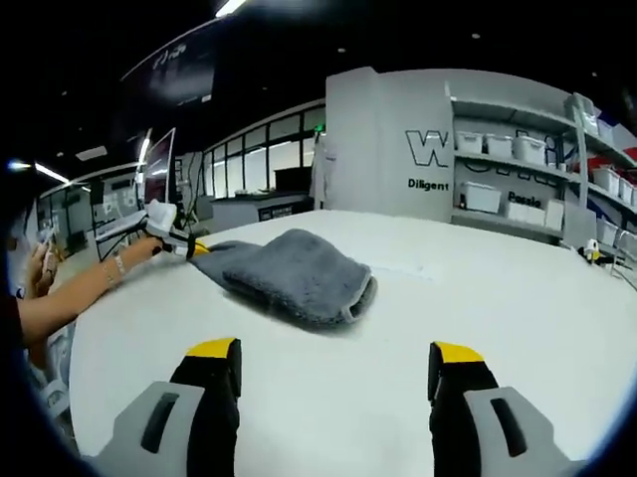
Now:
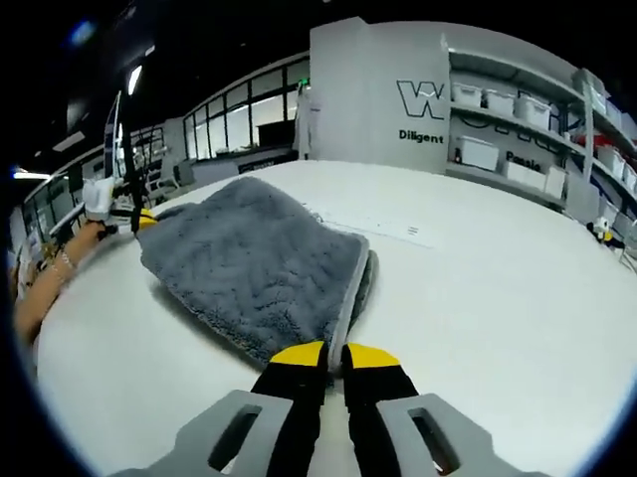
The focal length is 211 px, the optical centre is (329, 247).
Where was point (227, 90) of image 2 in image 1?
[246, 131]
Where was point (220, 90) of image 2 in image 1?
[240, 131]
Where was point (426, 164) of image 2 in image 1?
[433, 211]
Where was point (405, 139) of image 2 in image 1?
[414, 188]
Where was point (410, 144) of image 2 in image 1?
[418, 192]
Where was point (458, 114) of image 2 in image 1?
[461, 161]
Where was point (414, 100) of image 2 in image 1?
[421, 150]
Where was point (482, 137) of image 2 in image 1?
[484, 181]
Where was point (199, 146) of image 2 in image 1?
[216, 184]
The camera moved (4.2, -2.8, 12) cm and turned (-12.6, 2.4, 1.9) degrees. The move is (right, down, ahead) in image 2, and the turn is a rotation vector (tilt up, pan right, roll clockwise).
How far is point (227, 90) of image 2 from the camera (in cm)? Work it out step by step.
Match in image 1: (246, 131)
Lens distortion: too large to triangulate
Depth ≈ 346.0 cm
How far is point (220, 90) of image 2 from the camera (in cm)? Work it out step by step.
Match in image 1: (240, 131)
Lens distortion: too large to triangulate
Depth ≈ 345.2 cm
